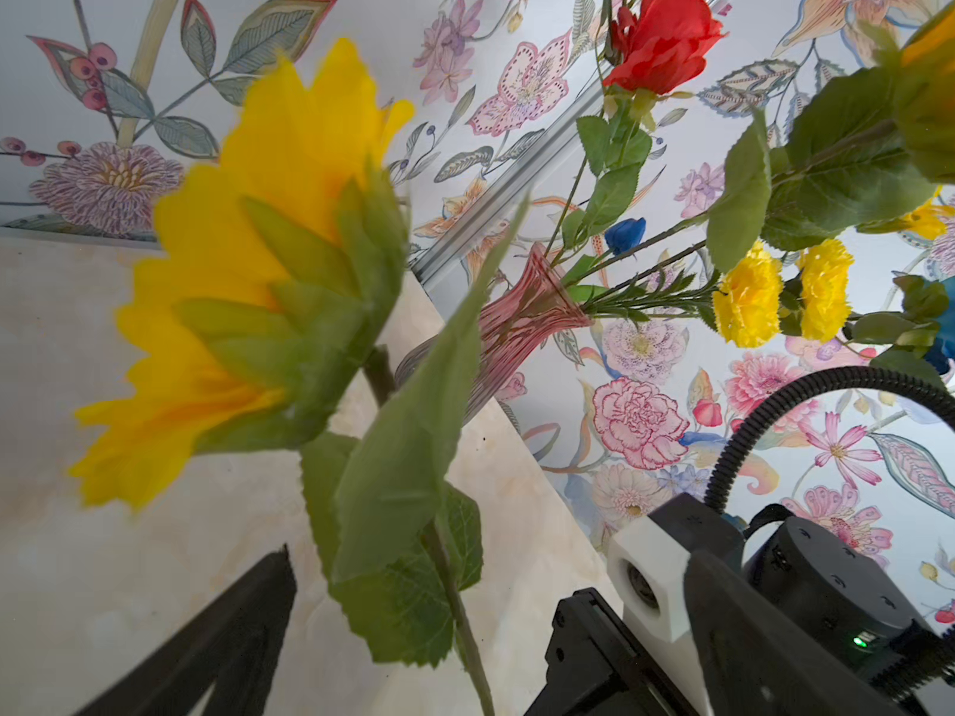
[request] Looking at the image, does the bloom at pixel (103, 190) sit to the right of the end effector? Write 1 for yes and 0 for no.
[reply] 0
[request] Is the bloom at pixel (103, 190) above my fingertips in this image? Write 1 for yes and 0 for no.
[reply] 1
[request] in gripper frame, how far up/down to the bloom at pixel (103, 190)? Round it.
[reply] 5cm up
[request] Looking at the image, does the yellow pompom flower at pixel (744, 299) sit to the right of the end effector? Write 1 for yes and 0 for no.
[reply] 1
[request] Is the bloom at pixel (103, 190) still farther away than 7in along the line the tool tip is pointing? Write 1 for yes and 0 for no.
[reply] 1
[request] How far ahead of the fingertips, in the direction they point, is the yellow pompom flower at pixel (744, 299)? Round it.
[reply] 19cm
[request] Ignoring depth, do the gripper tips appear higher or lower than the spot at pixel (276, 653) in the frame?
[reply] higher
